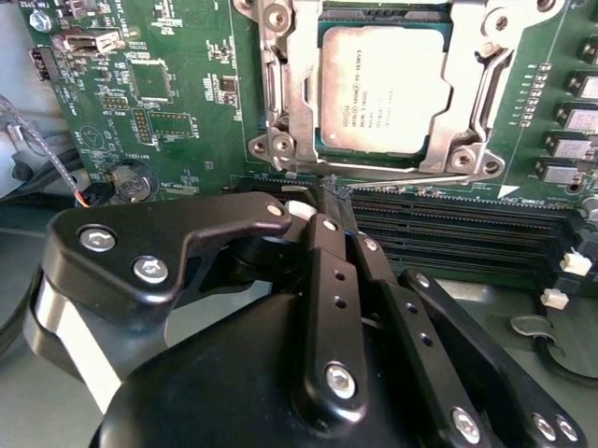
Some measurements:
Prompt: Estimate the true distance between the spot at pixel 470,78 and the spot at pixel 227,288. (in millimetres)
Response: 105 millimetres.

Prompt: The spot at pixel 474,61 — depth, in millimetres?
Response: 117 millimetres.

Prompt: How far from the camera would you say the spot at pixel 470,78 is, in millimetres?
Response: 121 millimetres.

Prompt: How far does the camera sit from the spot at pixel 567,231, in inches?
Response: 5.7 inches.

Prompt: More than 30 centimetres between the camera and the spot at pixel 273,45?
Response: No.

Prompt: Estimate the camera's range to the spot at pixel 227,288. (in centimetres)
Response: 11.8 centimetres.

